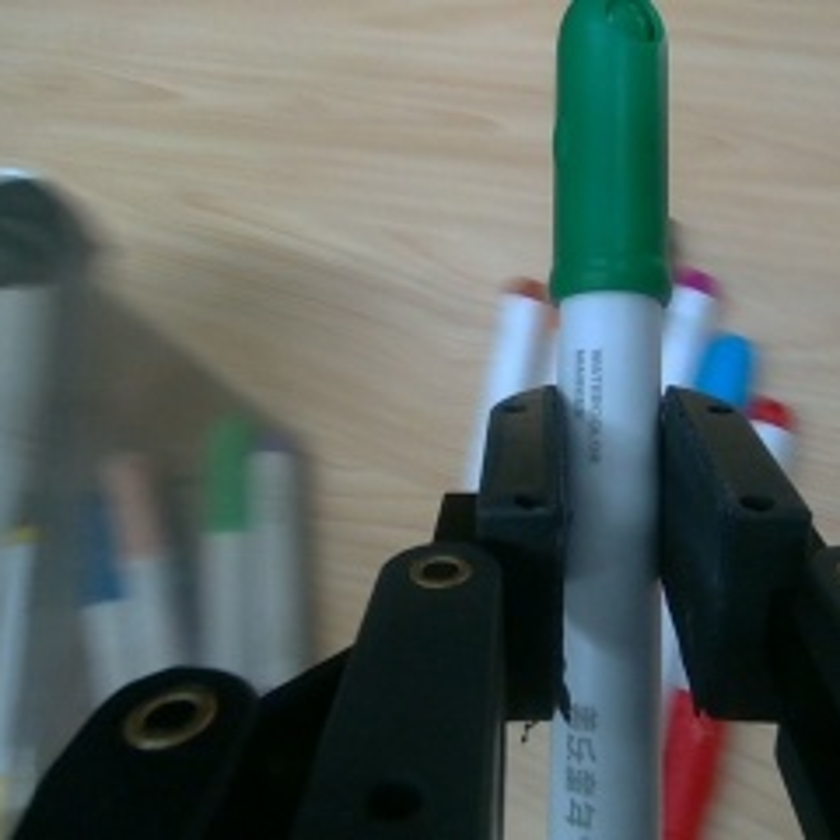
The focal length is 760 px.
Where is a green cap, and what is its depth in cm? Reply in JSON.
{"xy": [610, 47], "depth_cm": 10.6}
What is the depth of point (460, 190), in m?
0.310
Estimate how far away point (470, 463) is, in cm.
26.8
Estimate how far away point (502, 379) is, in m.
0.260
